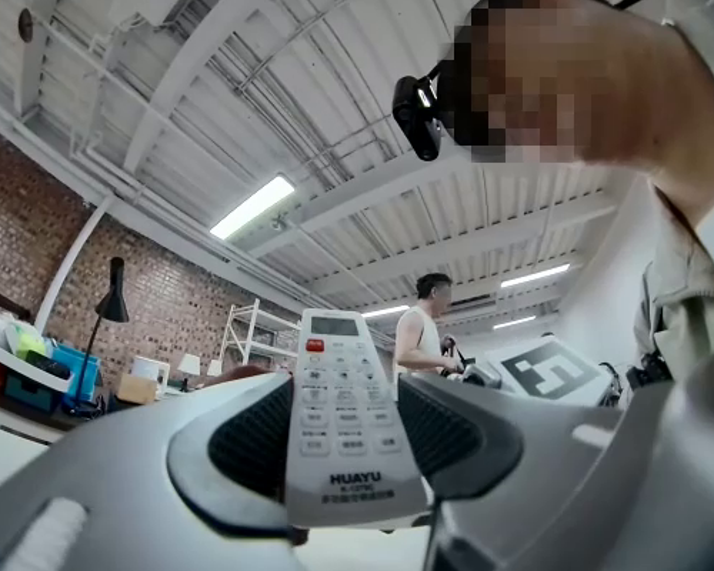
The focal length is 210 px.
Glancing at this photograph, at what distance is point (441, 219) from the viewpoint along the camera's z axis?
274.0cm

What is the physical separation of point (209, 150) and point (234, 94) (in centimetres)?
69.6

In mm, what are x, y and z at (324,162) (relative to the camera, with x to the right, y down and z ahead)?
(-316, -1268, 1998)

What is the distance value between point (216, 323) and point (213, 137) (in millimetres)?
2368

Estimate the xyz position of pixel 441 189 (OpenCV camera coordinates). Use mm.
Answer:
(997, -1099, 2297)

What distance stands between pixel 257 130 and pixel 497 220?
3140 millimetres

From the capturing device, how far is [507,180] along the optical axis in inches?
83.10

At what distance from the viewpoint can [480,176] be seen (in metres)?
2.095

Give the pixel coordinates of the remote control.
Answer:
(342, 408)

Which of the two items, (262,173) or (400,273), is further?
(400,273)

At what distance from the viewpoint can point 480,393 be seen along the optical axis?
7.2 cm

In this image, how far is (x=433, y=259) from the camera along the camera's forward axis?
125.76 inches

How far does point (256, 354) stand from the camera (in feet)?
10.335

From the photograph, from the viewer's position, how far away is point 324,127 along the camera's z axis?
167.5 centimetres

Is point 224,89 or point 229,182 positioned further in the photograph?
point 229,182

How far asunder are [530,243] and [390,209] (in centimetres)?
259.9

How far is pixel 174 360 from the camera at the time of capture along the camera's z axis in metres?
2.063

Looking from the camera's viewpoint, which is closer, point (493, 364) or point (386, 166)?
point (493, 364)
